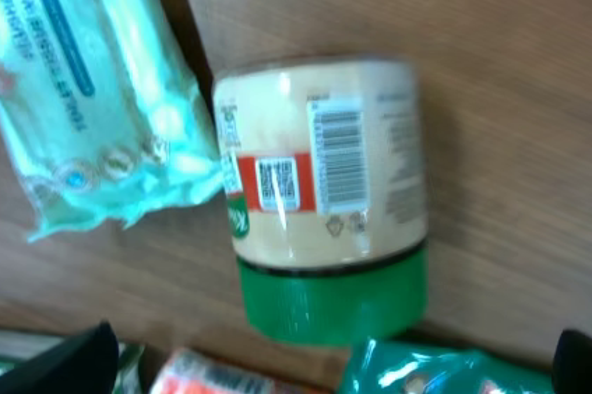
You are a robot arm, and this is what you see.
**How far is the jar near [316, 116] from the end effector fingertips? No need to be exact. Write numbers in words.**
Sixty-two millimetres

